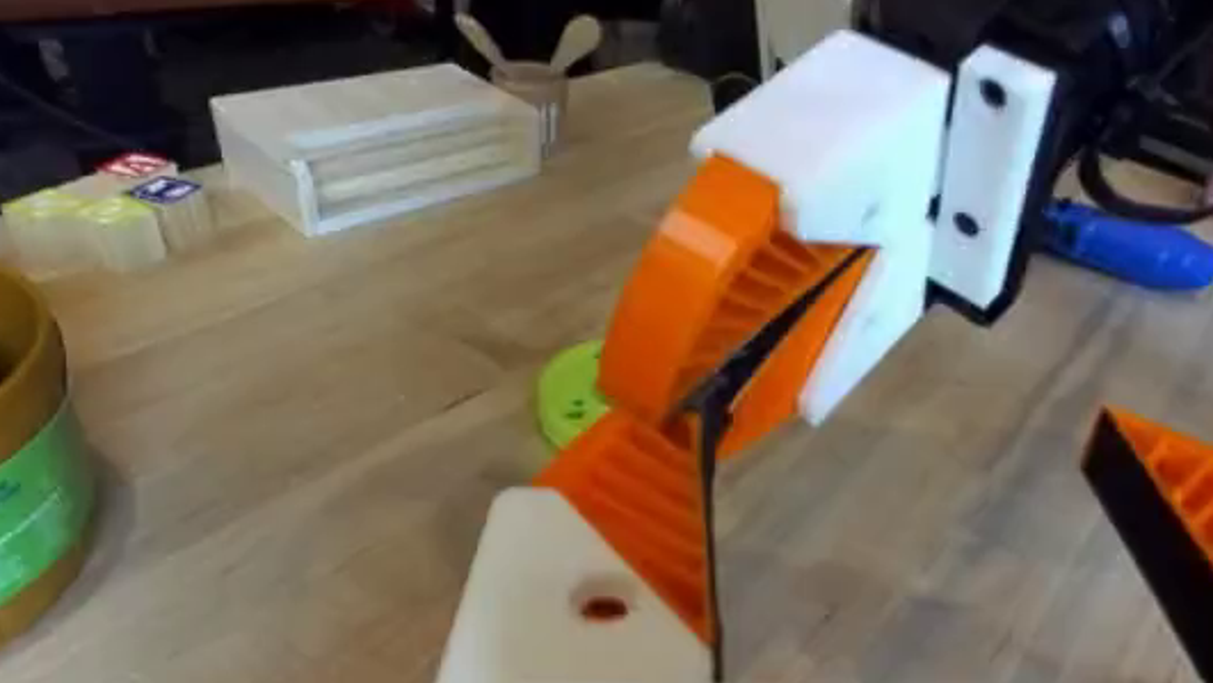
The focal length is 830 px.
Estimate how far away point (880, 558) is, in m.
0.384
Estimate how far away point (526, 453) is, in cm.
40.6
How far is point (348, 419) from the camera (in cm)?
40.9
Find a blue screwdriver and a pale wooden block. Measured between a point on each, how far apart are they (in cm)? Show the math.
Blue screwdriver: at (1154, 256), depth ≈ 61.5 cm
Pale wooden block: at (124, 229), depth ≈ 47.2 cm
Difference across the image ≈ 66.1 cm
Depth difference = 61.5 − 47.2 = 14.3 cm
Distance = √(difference across the image² + depth difference²) = √(66.1² + 14.3²) = 67.6 cm
